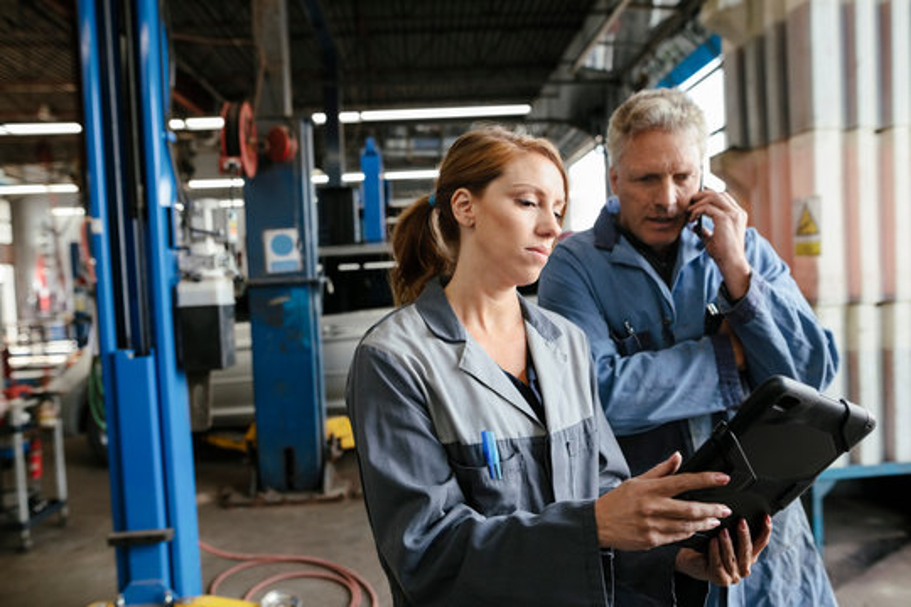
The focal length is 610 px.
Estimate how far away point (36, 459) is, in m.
4.16
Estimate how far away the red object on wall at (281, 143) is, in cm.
395.1
